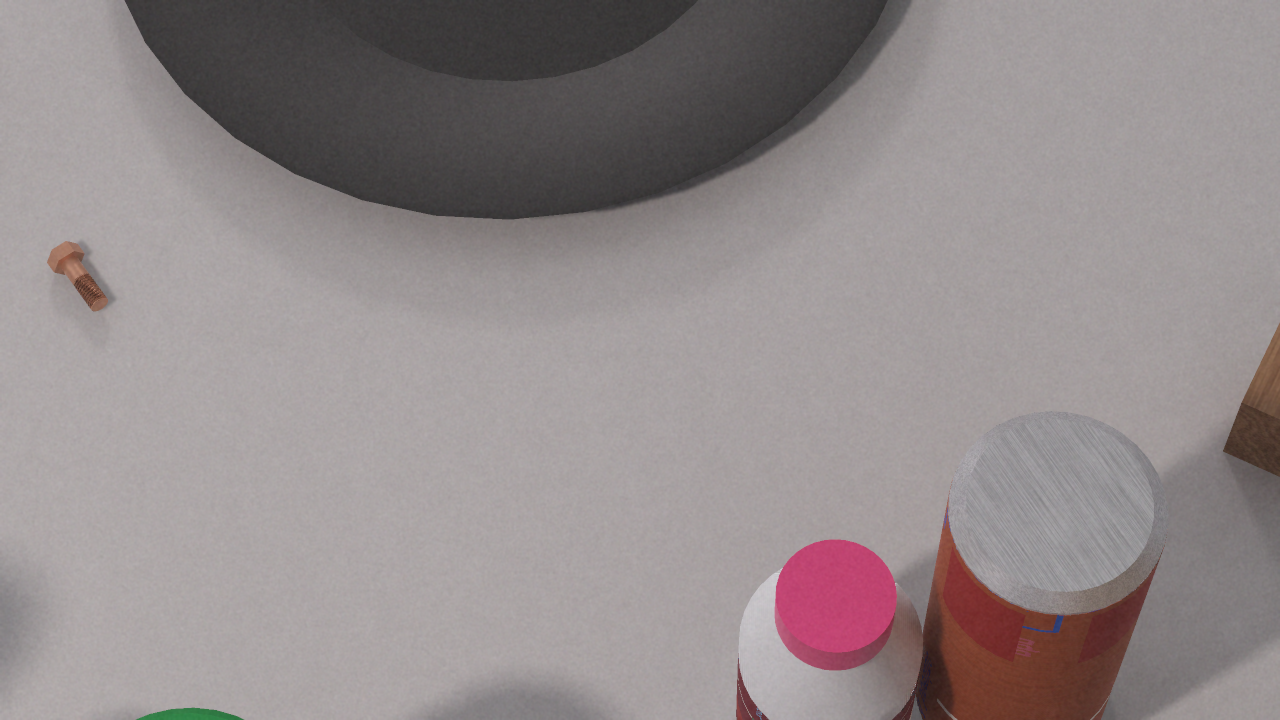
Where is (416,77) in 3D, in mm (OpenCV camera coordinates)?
(-69, -87, 930)

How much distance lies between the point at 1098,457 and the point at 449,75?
0.938 ft

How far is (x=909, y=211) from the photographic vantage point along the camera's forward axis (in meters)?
0.913

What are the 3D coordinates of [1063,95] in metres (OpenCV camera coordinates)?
(0.130, -0.081, 0.929)

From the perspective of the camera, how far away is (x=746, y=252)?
2.978 feet

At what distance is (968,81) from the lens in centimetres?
93.2

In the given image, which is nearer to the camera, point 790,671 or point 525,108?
point 790,671

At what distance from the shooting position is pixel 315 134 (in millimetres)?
912

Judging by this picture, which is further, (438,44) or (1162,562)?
(438,44)

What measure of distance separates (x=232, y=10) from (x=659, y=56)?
0.133 meters

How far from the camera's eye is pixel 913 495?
0.872m

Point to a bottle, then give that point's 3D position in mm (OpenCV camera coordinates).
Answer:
(829, 640), at (47, 69, 742)

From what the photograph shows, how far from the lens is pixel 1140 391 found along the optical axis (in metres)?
0.885

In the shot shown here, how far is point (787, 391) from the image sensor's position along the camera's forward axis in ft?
2.911

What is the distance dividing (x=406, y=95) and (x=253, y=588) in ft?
0.535

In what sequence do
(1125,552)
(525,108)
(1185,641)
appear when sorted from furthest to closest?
(525,108), (1185,641), (1125,552)

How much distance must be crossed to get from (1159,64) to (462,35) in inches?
8.50

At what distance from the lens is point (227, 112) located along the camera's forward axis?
0.914m
